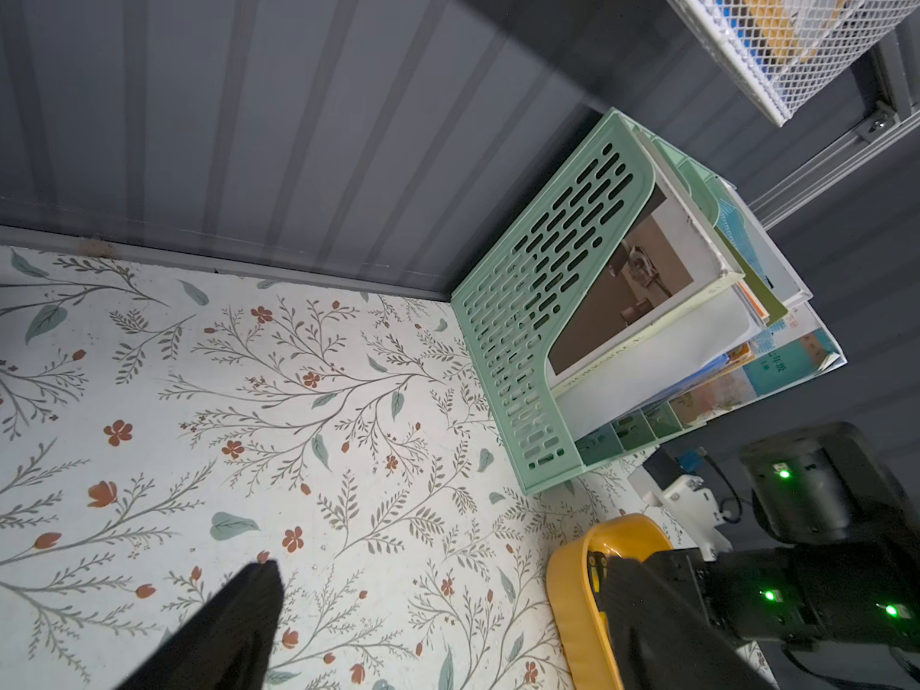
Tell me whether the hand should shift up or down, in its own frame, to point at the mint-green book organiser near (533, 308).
For pointing at the mint-green book organiser near (533, 308), the required vertical shift in the tool frame is down.

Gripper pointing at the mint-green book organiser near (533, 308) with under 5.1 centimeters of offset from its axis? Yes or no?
no

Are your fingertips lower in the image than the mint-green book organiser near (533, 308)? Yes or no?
Yes.

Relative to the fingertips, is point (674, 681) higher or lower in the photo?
Point (674, 681) is lower in the photo.

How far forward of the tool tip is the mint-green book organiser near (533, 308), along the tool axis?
Counting only the direction the gripper points, the mint-green book organiser near (533, 308) is ahead of the jaw tips by 13.5 inches.

